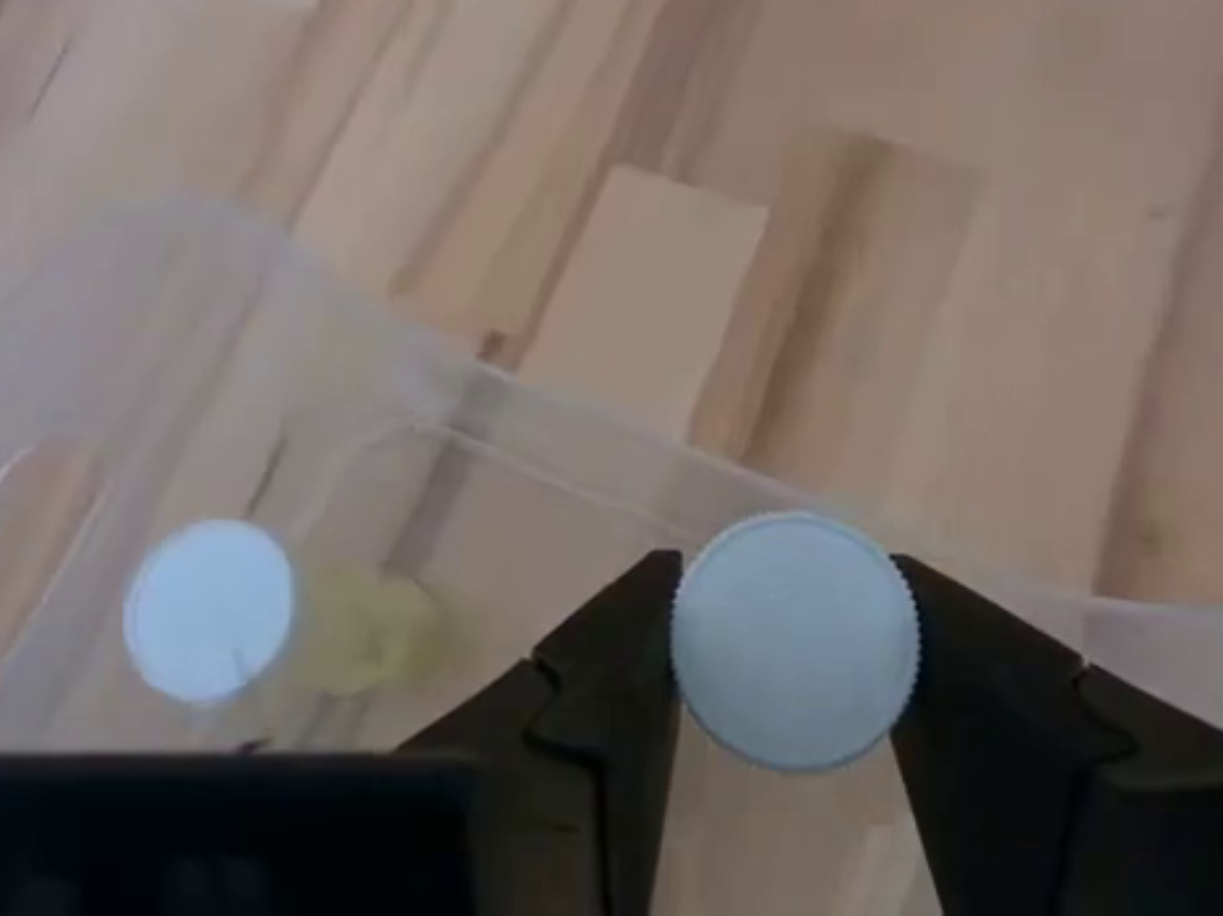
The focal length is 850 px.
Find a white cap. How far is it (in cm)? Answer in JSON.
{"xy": [796, 627], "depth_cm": 9.1}
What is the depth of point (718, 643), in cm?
9.1
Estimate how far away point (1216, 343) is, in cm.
19.3
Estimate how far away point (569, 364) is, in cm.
20.0
